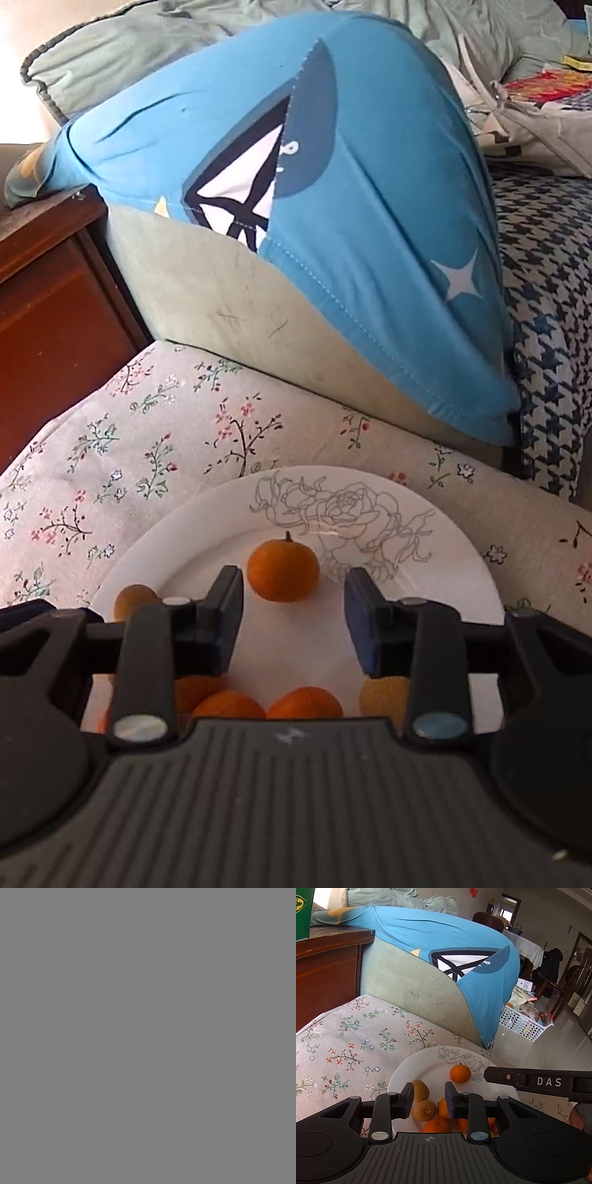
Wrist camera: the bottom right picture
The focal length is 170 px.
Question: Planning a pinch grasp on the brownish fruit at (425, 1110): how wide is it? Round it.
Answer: approx. 3 centimetres

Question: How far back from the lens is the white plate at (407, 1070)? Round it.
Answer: approx. 24 centimetres

